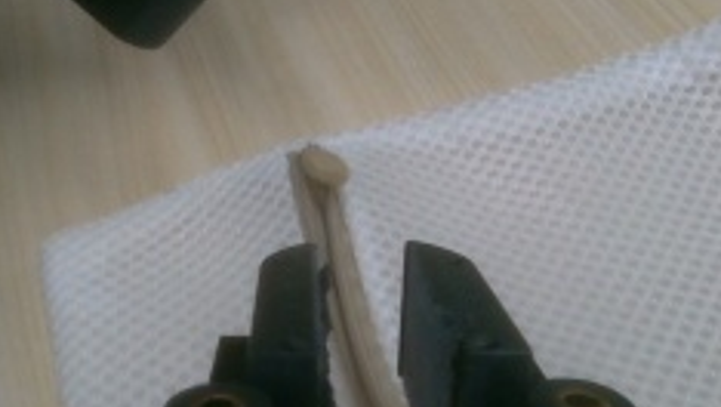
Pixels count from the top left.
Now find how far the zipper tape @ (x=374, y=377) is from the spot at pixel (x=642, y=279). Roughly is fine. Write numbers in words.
Seven centimetres.
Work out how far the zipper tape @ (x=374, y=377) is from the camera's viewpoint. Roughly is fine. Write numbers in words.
Fifteen centimetres.
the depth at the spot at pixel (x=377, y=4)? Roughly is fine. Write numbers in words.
Twenty-three centimetres.
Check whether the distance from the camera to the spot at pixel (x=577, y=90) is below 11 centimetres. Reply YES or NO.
NO.
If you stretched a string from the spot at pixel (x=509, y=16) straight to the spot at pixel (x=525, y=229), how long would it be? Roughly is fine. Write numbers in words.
Eight centimetres.
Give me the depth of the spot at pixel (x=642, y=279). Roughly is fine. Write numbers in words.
Seventeen centimetres.
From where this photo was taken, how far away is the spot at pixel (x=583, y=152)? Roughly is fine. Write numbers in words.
Nineteen centimetres.
